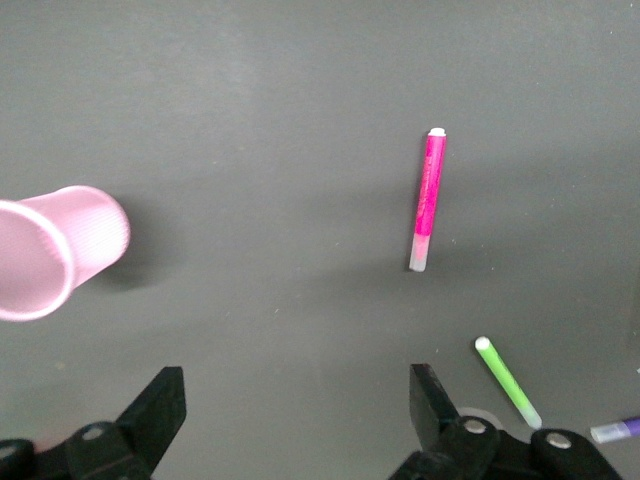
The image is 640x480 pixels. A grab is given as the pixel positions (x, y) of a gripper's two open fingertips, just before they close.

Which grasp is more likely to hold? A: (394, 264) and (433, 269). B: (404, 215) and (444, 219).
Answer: B

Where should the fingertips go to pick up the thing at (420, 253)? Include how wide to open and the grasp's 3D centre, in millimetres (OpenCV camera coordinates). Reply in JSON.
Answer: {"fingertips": [[406, 203], [444, 206]], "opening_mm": 37, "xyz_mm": [96, -37, 364]}

